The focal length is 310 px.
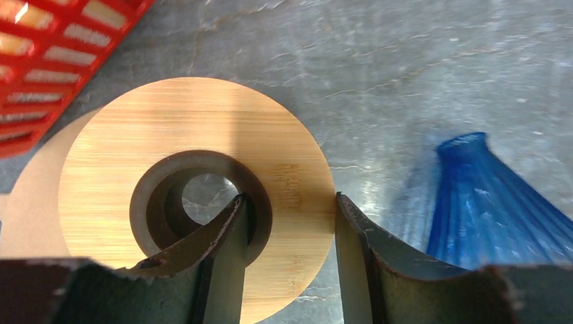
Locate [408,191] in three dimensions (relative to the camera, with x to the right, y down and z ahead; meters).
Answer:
(0.084, 0.020, 0.213)

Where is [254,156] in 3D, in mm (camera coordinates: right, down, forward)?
(-13, -2, 132)

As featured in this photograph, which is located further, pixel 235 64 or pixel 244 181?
pixel 235 64

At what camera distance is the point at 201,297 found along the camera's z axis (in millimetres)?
67

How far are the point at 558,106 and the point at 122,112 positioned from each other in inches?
10.48

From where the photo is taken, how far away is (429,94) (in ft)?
0.68

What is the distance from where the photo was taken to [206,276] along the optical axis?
0.07m

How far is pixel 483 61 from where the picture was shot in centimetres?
20.5

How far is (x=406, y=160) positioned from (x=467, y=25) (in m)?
0.10

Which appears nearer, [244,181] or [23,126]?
[244,181]

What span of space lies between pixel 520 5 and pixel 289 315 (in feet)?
0.86

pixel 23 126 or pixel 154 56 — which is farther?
pixel 154 56

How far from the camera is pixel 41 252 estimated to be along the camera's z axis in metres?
0.22

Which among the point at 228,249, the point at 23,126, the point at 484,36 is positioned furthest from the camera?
the point at 484,36

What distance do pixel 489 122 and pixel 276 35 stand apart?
156 mm

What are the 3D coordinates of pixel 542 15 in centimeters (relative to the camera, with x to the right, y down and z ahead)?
(17.1, -9.8, 20.2)

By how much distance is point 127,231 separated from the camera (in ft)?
0.45

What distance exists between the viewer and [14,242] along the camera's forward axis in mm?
216

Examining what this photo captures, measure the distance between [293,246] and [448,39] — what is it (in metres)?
0.17

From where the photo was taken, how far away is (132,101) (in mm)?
126

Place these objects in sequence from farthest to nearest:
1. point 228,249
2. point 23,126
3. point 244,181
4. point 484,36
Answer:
point 484,36
point 23,126
point 244,181
point 228,249

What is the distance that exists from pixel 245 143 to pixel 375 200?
119 millimetres

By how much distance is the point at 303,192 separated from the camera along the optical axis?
0.14 metres
